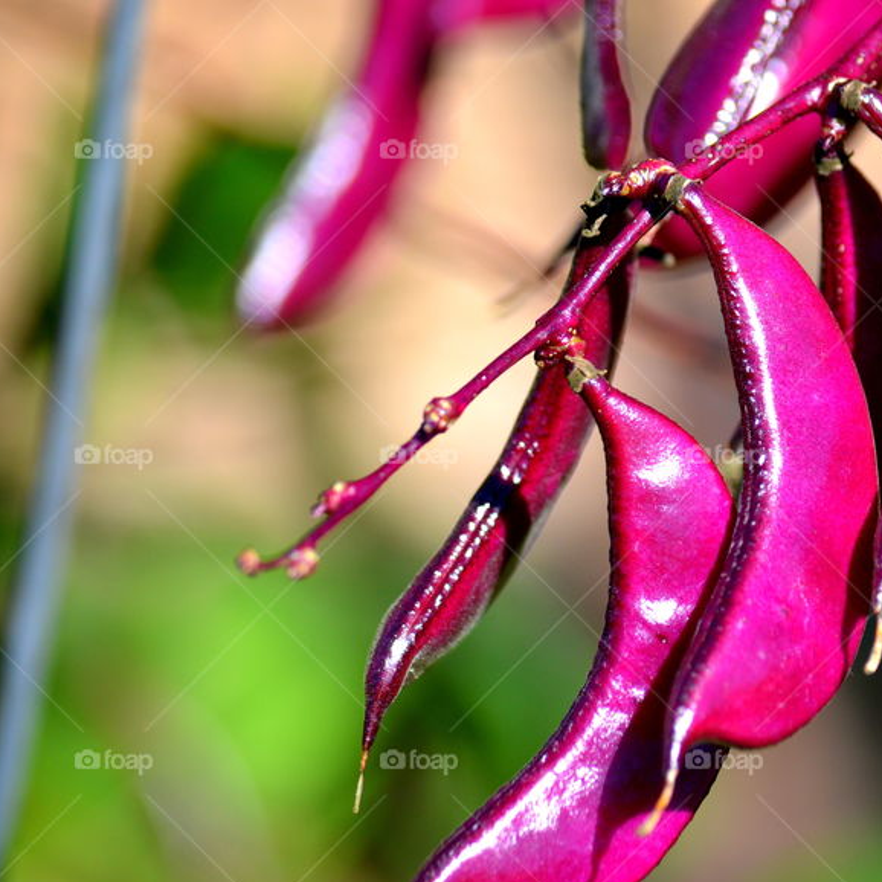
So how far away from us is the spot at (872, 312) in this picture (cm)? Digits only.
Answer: 33.4
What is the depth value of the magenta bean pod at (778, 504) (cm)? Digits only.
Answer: 29.4
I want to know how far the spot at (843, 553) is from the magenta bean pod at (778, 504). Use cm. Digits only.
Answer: 1.1
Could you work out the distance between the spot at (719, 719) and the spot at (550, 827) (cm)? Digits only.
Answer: 3.4
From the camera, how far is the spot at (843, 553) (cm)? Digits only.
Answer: 29.7
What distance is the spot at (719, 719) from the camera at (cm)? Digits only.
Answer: 28.2
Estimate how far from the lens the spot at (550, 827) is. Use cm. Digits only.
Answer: 30.1
